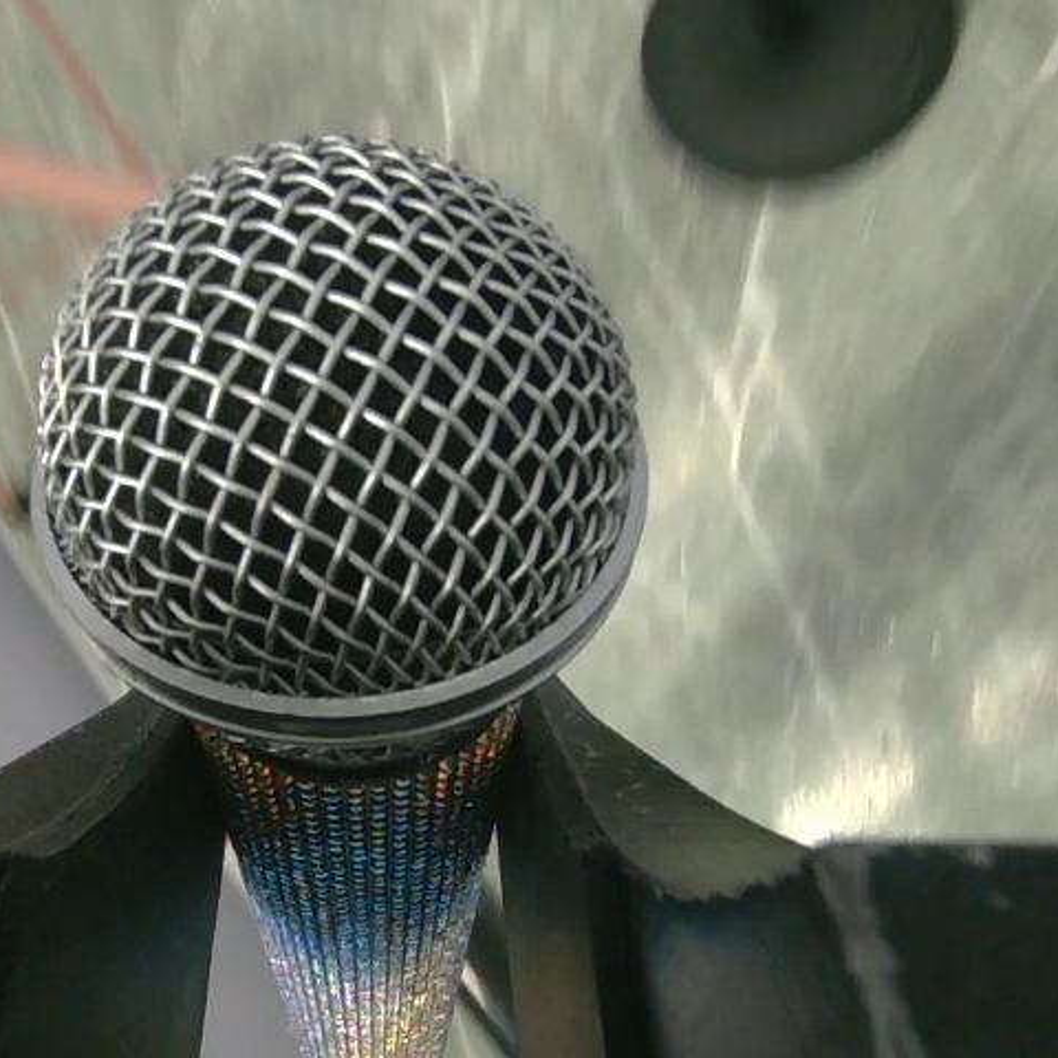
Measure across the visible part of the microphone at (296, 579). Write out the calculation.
Physical span ≈ 4.8 cm
Endpoints: (33, 478), (549, 676)
Span in pixels = √((549 - 33)² + (676 - 478)²) = 553 px
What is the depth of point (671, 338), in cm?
38.7
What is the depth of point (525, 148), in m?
0.403
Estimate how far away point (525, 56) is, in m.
0.398
